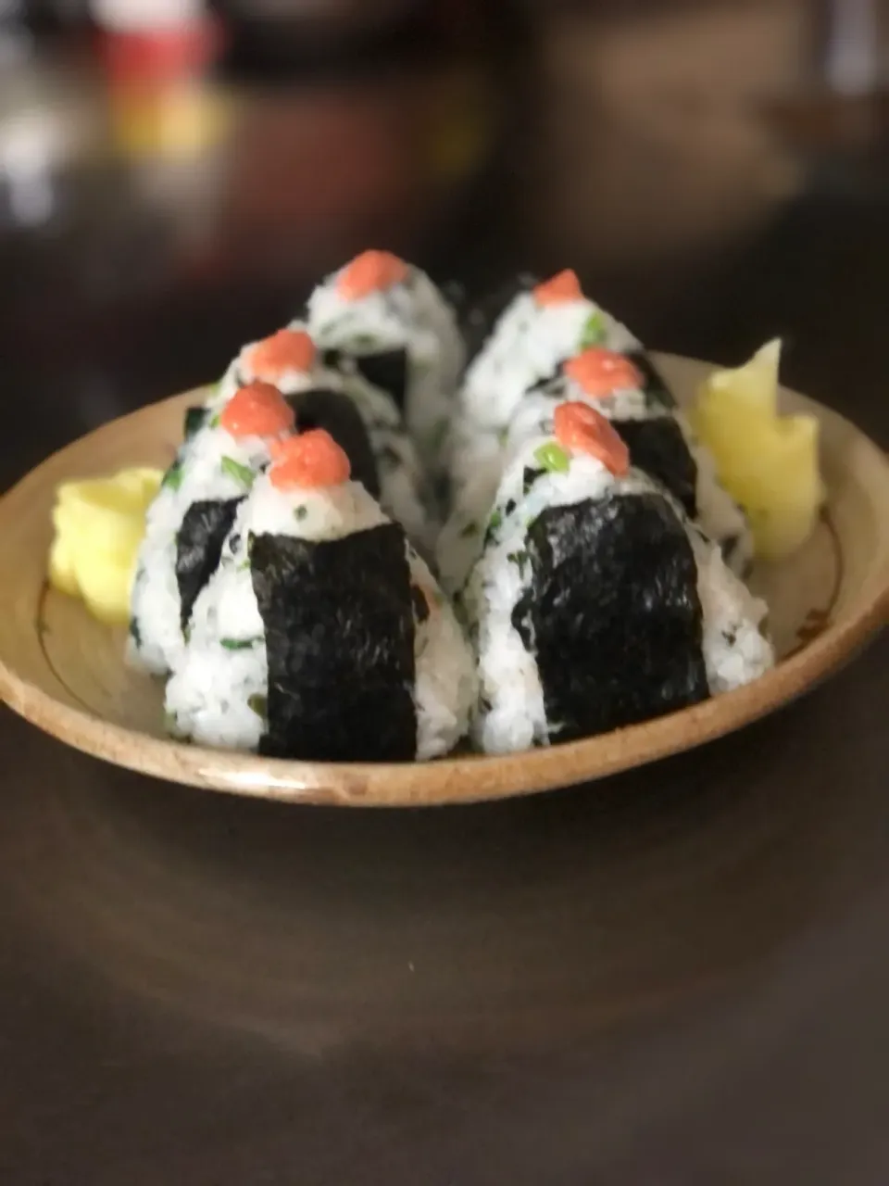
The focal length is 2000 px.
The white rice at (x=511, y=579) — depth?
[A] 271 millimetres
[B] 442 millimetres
B
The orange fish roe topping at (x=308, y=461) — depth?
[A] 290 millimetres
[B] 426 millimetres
B
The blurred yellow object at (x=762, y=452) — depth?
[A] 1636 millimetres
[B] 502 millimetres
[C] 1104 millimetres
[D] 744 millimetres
B
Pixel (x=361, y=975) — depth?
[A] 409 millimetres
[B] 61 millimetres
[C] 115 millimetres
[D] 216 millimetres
A
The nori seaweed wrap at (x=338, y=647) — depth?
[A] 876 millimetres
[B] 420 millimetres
B
